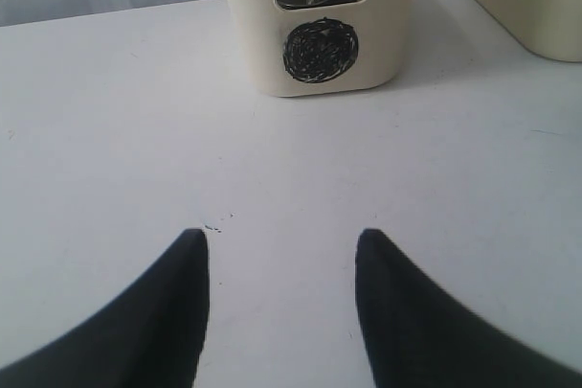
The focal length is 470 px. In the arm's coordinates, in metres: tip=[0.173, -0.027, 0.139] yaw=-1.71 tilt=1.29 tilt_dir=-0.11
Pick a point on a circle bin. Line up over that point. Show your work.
Circle bin: pixel (250, 34)
Going straight down, the gripper lands: below the picture
Error right in the picture ≈ -0.028 m
Error up in the picture ≈ 0.281 m
Picture right, in the arm's axes = (cos(yaw), sin(yaw)) = (cos(-1.71), sin(-1.71)) = (-0.139, -0.990)
Picture up, in the arm's axes = (-sin(yaw), cos(yaw)) = (0.990, -0.139)
Move = error right · picture right + error up · picture up = -0.028 · (-0.139, -0.990) + 0.281 · (0.990, -0.139) = (0.282, -0.011) m
Target = tip + move = (0.173, -0.027) + (0.282, -0.011) = (0.455, -0.038) m
Length of the move = √(0.282² + (-0.011)²) = 0.282 m
Lined up already (within 0.02 m)? 0.282 ≥ 0.02, so no
